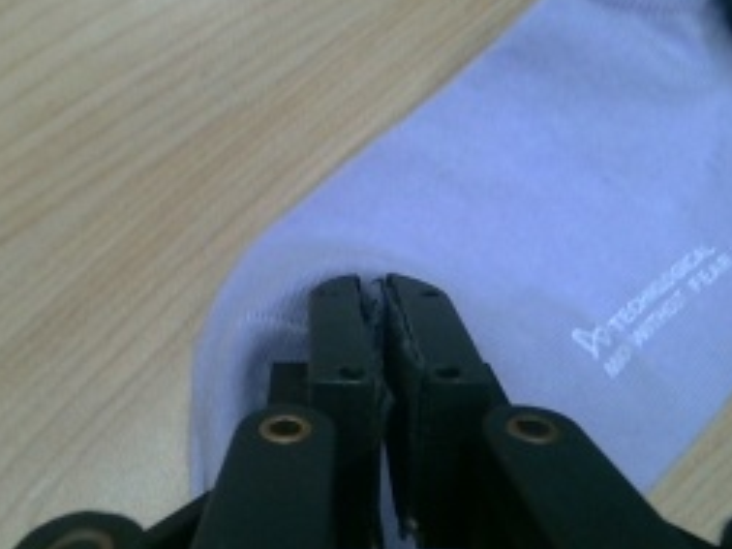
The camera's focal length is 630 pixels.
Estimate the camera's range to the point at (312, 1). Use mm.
159 mm
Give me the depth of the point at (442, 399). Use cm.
7.4 cm
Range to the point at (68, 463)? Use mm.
108 mm
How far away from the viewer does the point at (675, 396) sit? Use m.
0.110 m
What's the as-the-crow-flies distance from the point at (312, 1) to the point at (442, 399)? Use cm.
12.1 cm
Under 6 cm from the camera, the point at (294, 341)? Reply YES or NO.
NO
